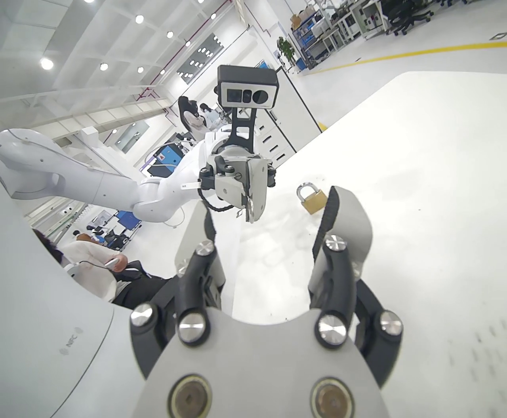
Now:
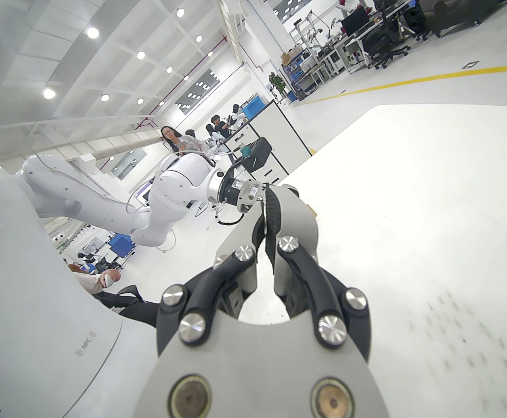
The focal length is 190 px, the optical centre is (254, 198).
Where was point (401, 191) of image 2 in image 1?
[440, 178]
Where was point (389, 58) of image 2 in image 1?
[410, 24]
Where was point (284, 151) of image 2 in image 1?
[292, 125]
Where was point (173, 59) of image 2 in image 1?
[174, 23]
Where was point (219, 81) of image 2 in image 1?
[223, 47]
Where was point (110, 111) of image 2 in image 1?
[110, 81]
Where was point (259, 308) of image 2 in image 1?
[258, 306]
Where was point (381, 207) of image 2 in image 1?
[413, 197]
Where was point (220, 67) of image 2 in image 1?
[224, 31]
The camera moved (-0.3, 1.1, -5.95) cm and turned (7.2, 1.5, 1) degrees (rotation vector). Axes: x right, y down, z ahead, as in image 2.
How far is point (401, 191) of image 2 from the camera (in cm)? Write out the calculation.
Match in image 1: (440, 178)
Lens distortion: too large to triangulate
Estimated depth ~ 30.0 cm
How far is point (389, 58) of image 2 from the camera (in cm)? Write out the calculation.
Match in image 1: (410, 24)
Lens distortion: too large to triangulate
Estimated depth ~ 344.0 cm
